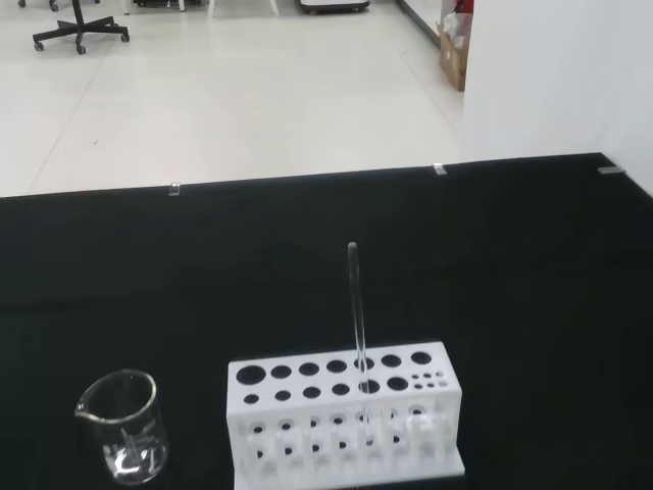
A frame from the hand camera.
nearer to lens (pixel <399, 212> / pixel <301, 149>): pixel <399, 212>
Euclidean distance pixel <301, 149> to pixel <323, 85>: 89 cm
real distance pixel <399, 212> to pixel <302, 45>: 356 cm
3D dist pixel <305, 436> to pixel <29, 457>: 30 cm
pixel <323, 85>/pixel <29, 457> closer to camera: pixel <29, 457>
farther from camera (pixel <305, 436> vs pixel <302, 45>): pixel <302, 45>
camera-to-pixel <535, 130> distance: 153 cm
